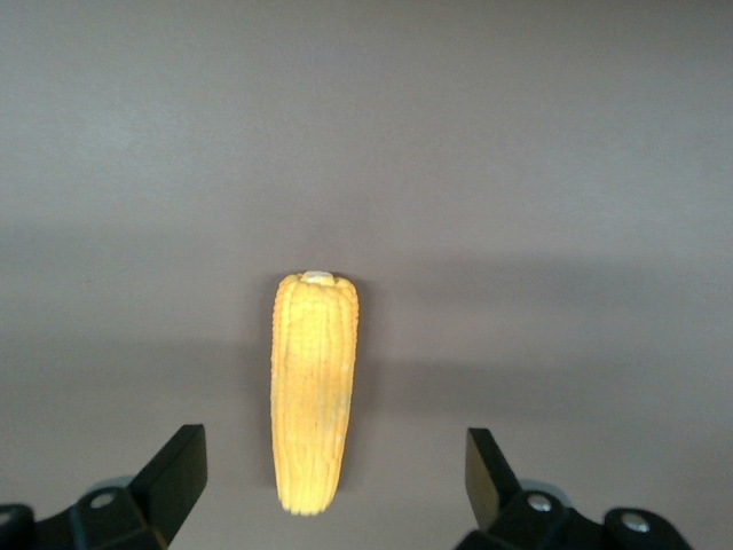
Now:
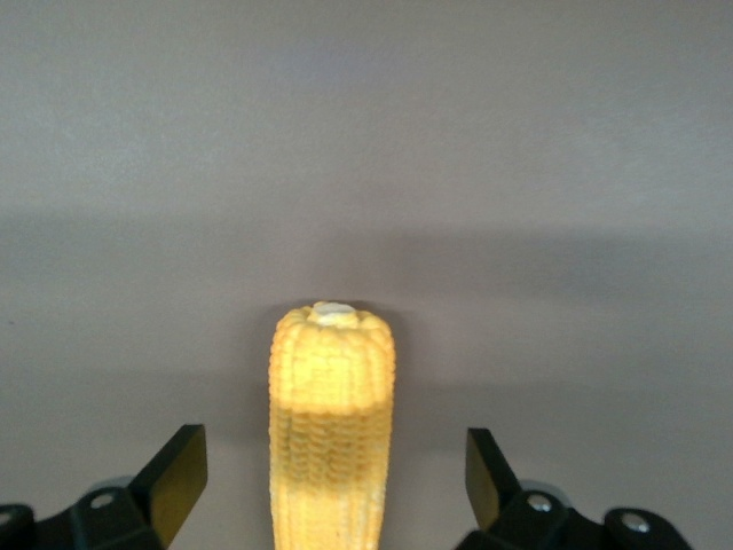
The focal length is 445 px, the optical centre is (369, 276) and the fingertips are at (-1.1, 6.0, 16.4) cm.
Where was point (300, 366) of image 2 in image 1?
[295, 308]
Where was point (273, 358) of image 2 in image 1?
[276, 304]
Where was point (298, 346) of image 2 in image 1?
[294, 295]
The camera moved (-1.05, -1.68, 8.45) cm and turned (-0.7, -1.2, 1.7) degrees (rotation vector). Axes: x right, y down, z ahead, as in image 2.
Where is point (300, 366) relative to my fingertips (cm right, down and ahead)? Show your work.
Match in image 1: (295, 308)
Lens distortion: small
Corrected for the turn = (295, 308) rotated by (0.7, 1.2, -1.7) degrees = (305, 304)
Disparity in y = 304 − 366 = -62 px
Pixels from centre = 304 − 276 = 28 px
Depth = (focal length × move down − pixels from centre × move ahead) ÷ disparity = (445 × (-1.68) − 28 × 8.45) ÷ (-62) = (-747.6 − 236.6) ÷ (-62) = -984.2 ÷ (-62) = 15.9 cm
Right of the camera = (x − centre x) × depth ÷ focal length = (300 − 369) × 15.9 ÷ 445 = -2.5 cm
Down from the camera = (y − centre y) × depth ÷ focal length = (366 − 276) × 15.9 ÷ 445 = 3.2 cm
Offset = (right, down, depth) − fingertips = (-2.5, 3.2, 15.9) − (-1.1, 6.0, 16.4) = (-1.4, -2.8, -0.5) cm
Between the fingers? no
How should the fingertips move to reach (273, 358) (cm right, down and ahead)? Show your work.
Match in image 1: (276, 304)
Lens distortion: small
Corrected for the turn = (276, 304) rotated by (0.7, 1.2, -1.7) degrees = (287, 301)
Disparity in y = 301 − 358 = -57 px
Pixels from centre = 301 − 276 = 25 px
Depth = (focal length × move down − pixels from centre × move ahead) ÷ disparity = (445 × (-1.68) − 25 × 8.45) ÷ (-57) = (-747.6 − 211.25) ÷ (-57) = -958.85 ÷ (-57) = 16.8 cm
Right of the camera = (x − centre x) × depth ÷ focal length = (273 − 369) × 16.8 ÷ 445 = -3.6 cm
Down from the camera = (y − centre y) × depth ÷ focal length = (358 − 276) × 16.8 ÷ 445 = 3.1 cm
Offset = (right, down, depth) − fingertips = (-3.6, 3.1, 16.8) − (-1.1, 6.0, 16.4) = (-2.5, -2.9, 0.4) cm
Between the fingers? no
